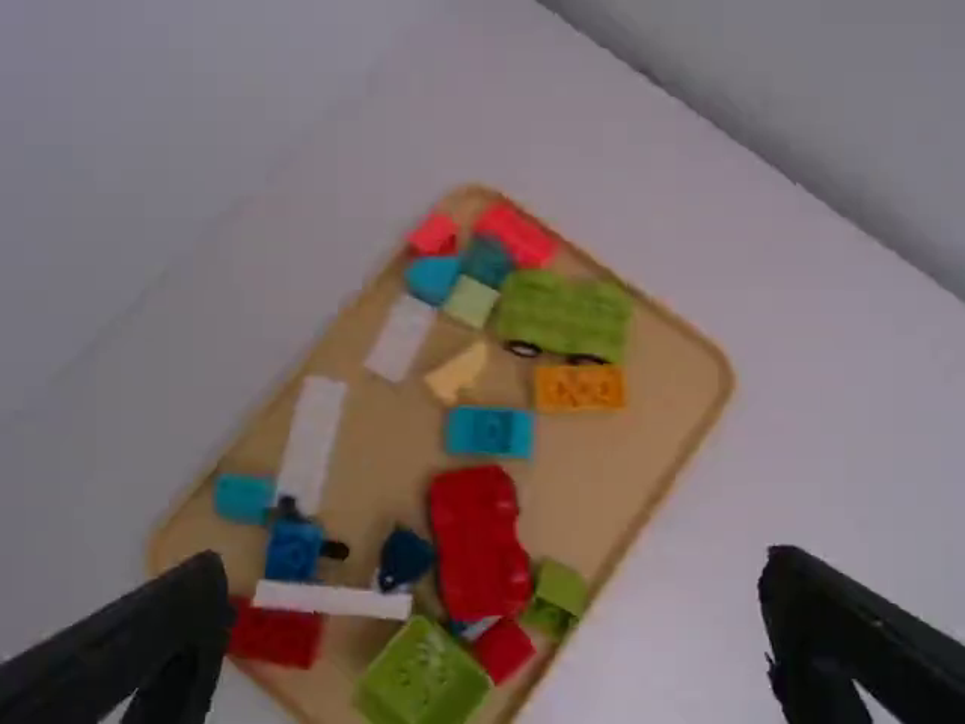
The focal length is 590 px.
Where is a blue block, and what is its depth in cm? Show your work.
Pixel: (243, 496)
Edges: (214, 495), (272, 502)
Apparent size = sqrt((272 - 214)^2 + (502 - 495)^2) = 58 px
Real size: about 3.8 cm
Distance = focal length * real size / apparent size = 590 * 3.8 / 58 = 38.7 cm
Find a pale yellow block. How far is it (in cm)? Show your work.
Pixel: (454, 376)
Edges: (435, 393), (486, 359)
Apparent size = sqrt((486 - 435)^2 + (393 - 359)^2) = 61 px
Real size: about 4.3 cm
Distance = focal length * real size / apparent size = 590 * 4.3 / 61 = 41.6 cm
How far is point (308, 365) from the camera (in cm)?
43.8
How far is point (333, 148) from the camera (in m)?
0.49
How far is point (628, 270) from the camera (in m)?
0.47
